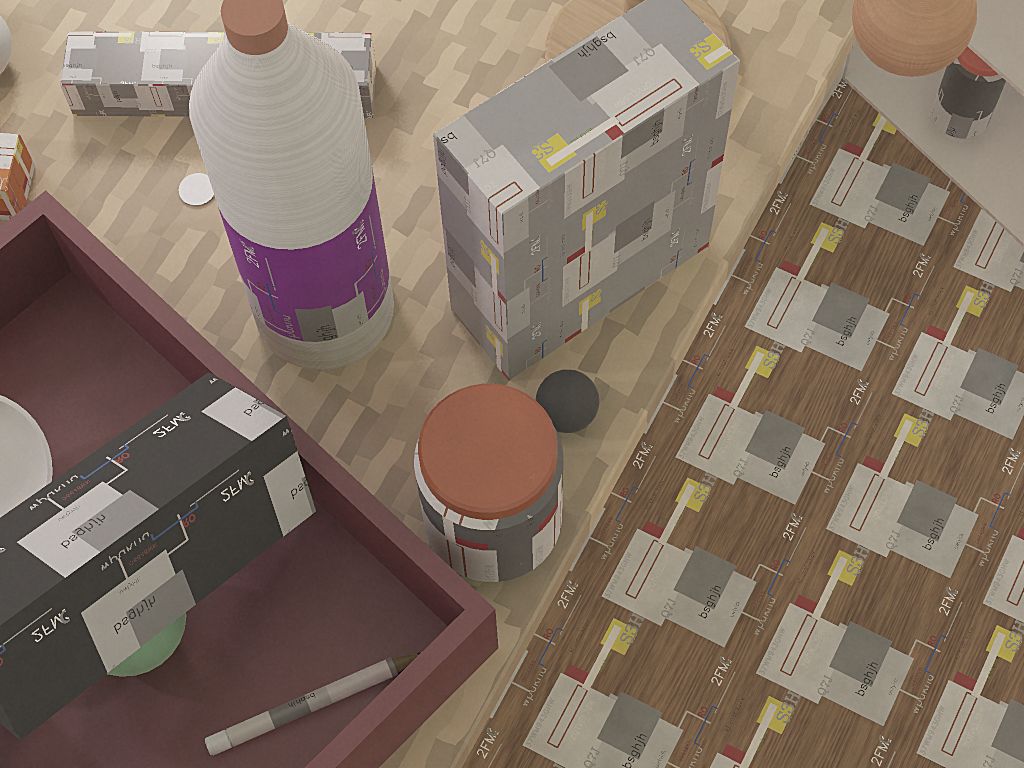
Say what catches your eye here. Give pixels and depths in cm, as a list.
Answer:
- box (584, 180): 96.3 cm
- jar (490, 482): 96.9 cm

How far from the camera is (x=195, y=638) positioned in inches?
41.41

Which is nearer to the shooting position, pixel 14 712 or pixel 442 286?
pixel 14 712

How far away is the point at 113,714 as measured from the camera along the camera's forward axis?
1.03 metres

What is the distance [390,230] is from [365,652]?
280 millimetres

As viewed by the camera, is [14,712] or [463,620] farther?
[463,620]

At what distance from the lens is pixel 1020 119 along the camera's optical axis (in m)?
2.29

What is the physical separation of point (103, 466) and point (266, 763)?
0.642 feet

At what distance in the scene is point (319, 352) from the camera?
110.2 cm

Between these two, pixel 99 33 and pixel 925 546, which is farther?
pixel 925 546

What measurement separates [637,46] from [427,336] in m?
0.25

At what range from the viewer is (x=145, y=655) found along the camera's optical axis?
100.0 centimetres

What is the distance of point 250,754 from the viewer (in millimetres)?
1023

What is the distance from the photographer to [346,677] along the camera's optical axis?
103.2 cm

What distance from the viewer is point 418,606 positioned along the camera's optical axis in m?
1.06

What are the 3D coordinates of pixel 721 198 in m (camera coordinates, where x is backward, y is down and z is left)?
(-1.172, -0.120, -0.135)

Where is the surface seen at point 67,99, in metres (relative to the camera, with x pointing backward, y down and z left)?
(-1.187, -0.186, 0.291)

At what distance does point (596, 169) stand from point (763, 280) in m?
1.28
